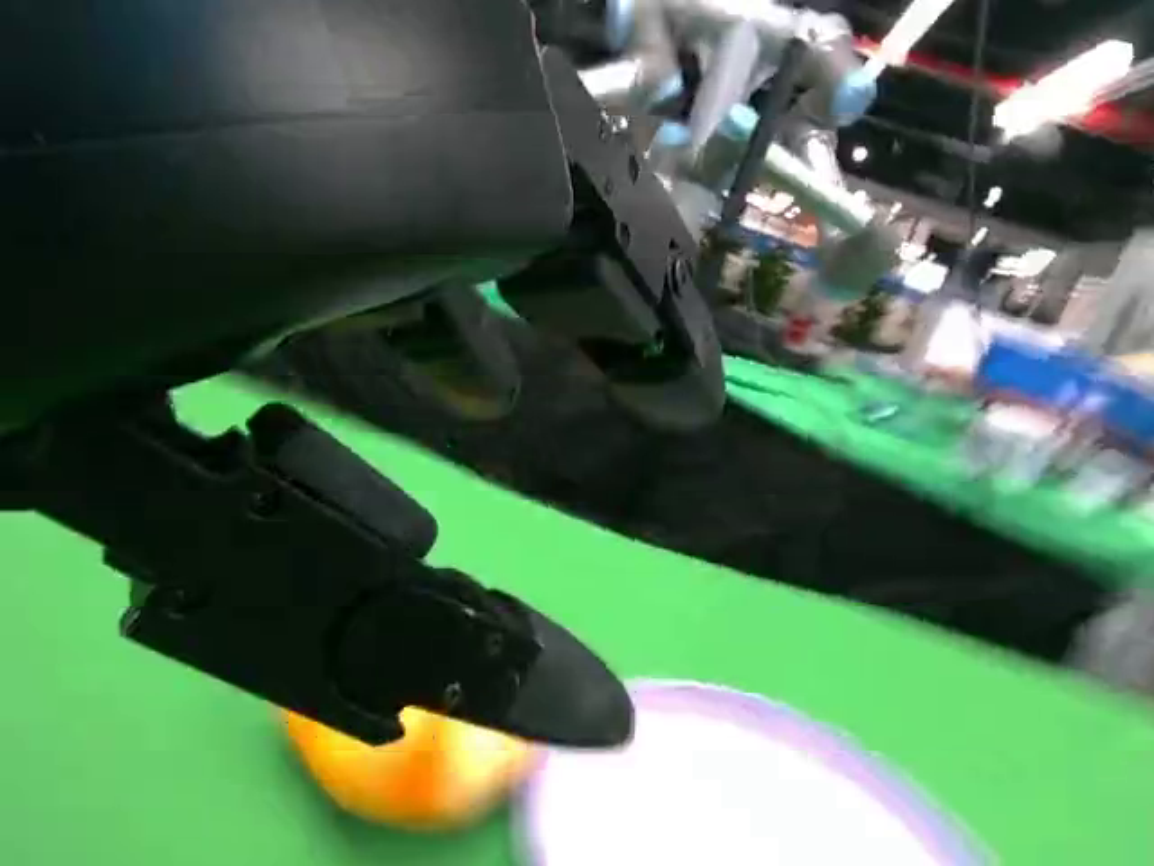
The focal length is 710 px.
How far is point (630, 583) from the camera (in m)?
0.483
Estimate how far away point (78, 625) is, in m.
0.293
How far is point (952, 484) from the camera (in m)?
0.924
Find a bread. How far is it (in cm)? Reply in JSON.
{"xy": [406, 774], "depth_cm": 24.1}
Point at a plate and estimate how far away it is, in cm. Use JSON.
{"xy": [758, 794], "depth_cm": 31.3}
